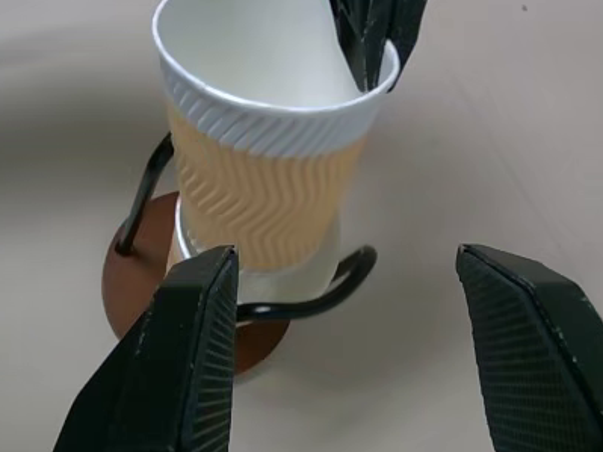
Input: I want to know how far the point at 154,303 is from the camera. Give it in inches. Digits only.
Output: 3.0
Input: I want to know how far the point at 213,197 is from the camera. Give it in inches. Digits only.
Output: 7.6
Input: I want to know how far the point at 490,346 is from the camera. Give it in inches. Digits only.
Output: 3.6
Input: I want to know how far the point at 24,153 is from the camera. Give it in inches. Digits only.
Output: 12.6
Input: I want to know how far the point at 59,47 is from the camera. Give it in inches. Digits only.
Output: 13.7
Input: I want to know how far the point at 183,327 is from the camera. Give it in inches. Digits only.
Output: 2.8
